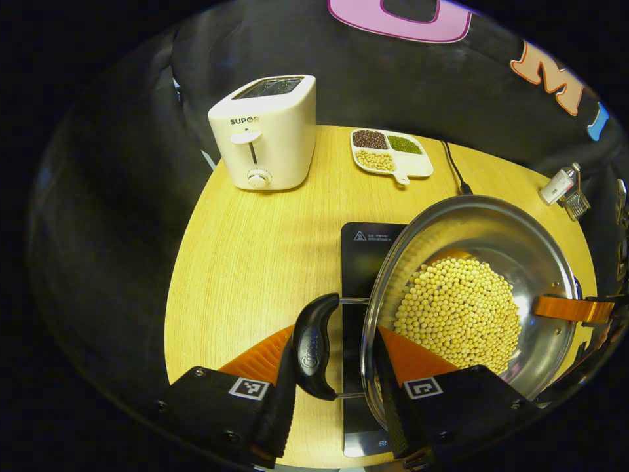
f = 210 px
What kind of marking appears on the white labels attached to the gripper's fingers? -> The labels bear a black-and-white square pattern resembling a fiducial marker.
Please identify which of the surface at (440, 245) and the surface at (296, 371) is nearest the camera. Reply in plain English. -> It looks like the surface at (296, 371) is nearer.
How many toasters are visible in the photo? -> There is one toaster visible.
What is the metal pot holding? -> The metal pot is holding a pile of small, round, yellowish beans.
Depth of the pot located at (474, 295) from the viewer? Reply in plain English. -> 16.1 cm.
